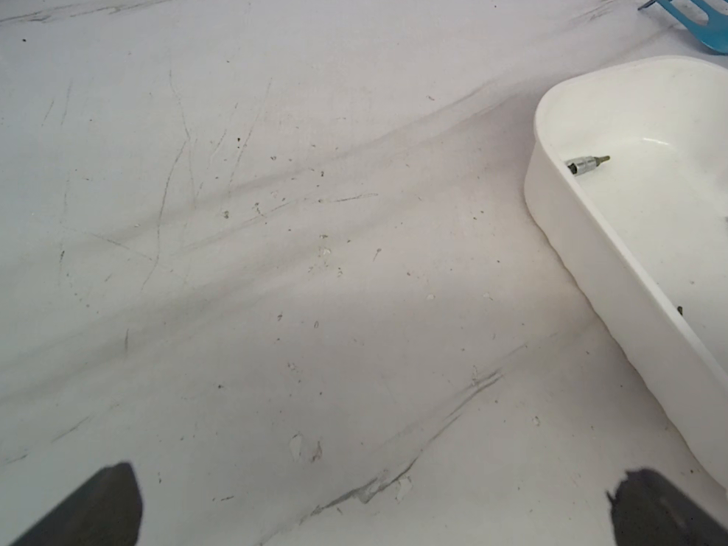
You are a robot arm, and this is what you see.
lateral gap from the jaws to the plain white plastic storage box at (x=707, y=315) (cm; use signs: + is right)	19.4
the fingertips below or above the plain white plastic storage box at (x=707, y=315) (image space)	below
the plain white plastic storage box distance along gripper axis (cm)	17.7
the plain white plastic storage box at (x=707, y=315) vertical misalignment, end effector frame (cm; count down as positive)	9.6
